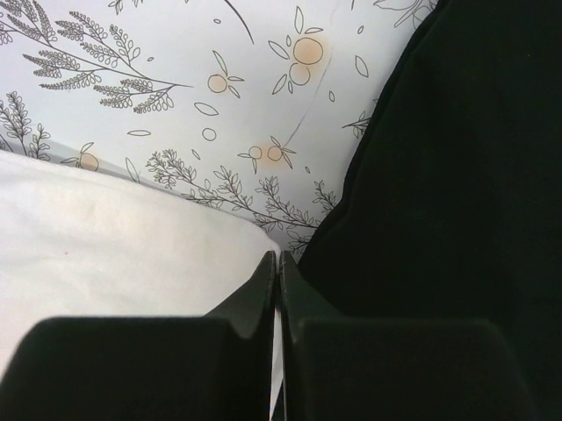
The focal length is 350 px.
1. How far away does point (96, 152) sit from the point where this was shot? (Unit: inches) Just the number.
6.4
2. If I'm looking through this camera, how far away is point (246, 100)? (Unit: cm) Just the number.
15.5
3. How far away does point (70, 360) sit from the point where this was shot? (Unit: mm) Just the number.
31
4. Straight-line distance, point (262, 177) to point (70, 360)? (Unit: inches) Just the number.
5.4
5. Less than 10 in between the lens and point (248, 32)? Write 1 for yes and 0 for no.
1
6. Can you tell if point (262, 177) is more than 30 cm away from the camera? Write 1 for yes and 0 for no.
0
